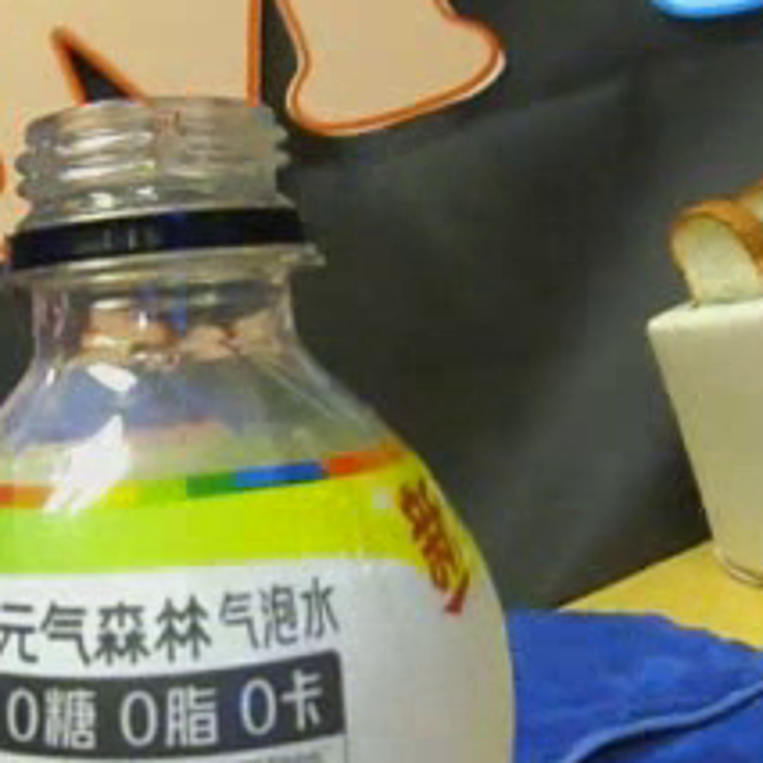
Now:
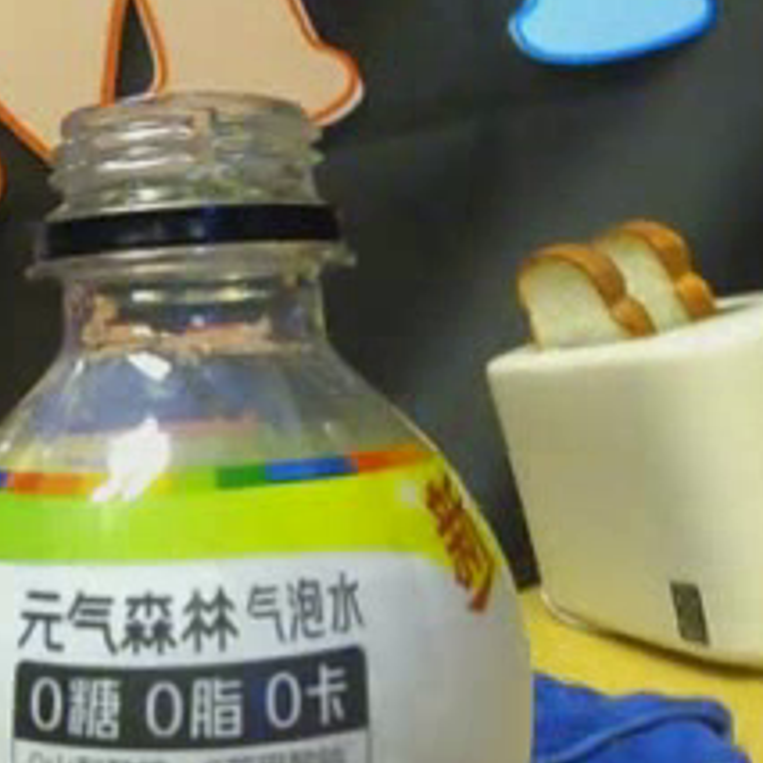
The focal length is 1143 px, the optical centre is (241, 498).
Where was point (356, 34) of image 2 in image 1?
[493, 6]
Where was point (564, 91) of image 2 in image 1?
[709, 45]
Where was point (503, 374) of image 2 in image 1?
[662, 332]
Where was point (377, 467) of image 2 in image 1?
[350, 471]
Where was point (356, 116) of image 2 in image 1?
[498, 87]
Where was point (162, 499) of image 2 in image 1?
moved
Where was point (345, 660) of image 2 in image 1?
moved
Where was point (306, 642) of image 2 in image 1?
moved
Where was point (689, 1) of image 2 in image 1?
out of view
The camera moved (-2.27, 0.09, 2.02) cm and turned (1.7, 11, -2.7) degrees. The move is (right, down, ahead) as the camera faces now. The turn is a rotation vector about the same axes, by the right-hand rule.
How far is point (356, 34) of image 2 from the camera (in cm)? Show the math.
Match in image 1: (493, 6)
Lens distortion: too large to triangulate
Depth ≈ 68.8 cm
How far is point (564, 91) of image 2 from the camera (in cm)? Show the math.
Match in image 1: (709, 45)
Lens distortion: too large to triangulate
Depth ≈ 74.4 cm
